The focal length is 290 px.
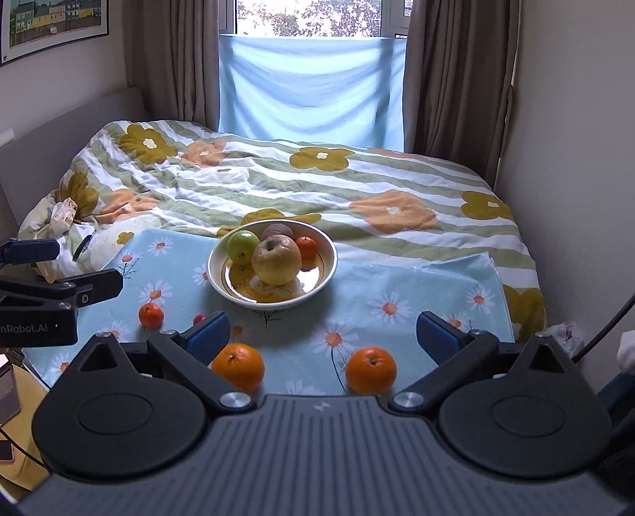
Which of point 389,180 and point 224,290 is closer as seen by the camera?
point 224,290

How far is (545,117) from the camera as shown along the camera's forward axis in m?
0.833

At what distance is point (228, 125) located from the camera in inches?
68.03

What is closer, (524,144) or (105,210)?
(105,210)

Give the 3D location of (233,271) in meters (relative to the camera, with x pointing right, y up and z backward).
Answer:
(-0.137, -0.043, -0.454)

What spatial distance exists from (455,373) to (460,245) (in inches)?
32.15

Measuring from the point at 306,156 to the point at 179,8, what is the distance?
1.177 m

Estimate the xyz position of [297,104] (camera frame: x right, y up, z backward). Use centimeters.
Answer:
(-13.1, 80.4, -158.2)

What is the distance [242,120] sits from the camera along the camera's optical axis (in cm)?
169.1

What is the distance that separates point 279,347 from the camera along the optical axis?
1.168ft

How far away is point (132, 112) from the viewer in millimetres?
1390

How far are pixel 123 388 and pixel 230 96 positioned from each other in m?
1.890

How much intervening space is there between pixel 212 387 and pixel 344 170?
45.58 inches

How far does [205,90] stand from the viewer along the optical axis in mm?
1505

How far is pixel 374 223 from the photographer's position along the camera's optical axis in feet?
2.868

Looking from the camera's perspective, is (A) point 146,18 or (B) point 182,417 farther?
(A) point 146,18

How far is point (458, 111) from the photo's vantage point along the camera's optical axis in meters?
1.288

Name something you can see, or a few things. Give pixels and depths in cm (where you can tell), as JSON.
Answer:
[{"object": "green apple", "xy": [242, 245], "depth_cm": 44.0}, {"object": "cream bowl", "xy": [330, 258], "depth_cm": 45.9}, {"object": "big yellow-brown apple", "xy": [277, 260], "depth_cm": 39.5}, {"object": "brown fruit", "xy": [279, 230]}, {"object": "small tangerine", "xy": [306, 246]}, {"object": "wall", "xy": [576, 159]}]
